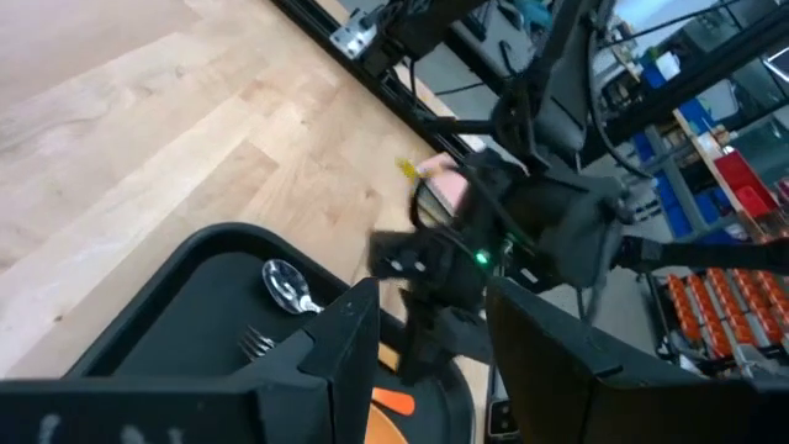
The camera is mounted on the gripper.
Question: longest dimension the spoon
Answer in centimetres. A rough figure will do. Digits only.
Answer: 6

Question: please estimate depth for the tray at (170, 337)
Answer in centimetres. A rough figure will do. Digits only.
Answer: 31

Question: please estimate depth for the spoon
Answer in centimetres. A rough figure will do. Digits only.
Answer: 39

